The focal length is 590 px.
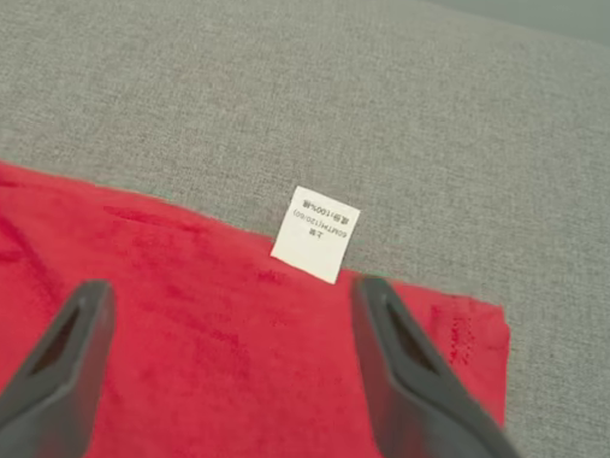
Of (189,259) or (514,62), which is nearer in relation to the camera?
(189,259)

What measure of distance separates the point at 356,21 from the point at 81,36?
159 millimetres

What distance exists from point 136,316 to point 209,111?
0.383 feet

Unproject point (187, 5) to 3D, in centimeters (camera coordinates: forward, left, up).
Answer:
(33.0, 6.6, 12.5)

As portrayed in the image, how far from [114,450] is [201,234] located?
0.079 metres

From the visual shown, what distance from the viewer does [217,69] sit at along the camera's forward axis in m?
0.298

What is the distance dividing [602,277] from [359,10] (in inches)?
7.94

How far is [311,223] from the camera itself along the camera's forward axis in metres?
0.224

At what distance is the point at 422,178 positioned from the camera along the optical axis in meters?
0.282

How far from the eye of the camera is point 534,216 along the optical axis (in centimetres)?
28.5

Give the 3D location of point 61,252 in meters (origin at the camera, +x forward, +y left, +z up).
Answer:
(0.201, 0.086, -0.008)

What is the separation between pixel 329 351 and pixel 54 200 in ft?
0.370

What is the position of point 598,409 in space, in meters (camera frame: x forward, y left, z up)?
(0.235, -0.108, -0.067)

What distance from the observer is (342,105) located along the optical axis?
0.301 meters

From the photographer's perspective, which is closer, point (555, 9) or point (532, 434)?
point (532, 434)

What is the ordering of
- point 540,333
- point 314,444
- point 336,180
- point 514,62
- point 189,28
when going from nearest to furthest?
1. point 314,444
2. point 540,333
3. point 336,180
4. point 189,28
5. point 514,62

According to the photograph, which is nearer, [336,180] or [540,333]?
[540,333]

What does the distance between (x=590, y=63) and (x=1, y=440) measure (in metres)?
0.402

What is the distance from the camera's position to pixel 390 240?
0.256 metres

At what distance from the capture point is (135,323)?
0.198 m

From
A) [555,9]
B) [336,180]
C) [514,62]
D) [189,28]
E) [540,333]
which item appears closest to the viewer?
[540,333]

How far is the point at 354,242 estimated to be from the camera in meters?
0.251

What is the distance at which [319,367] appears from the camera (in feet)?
0.641
